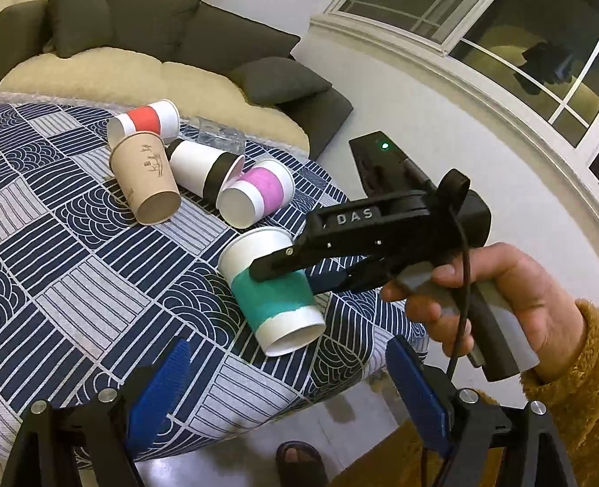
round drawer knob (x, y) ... can't see any round drawer knob
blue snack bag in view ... no
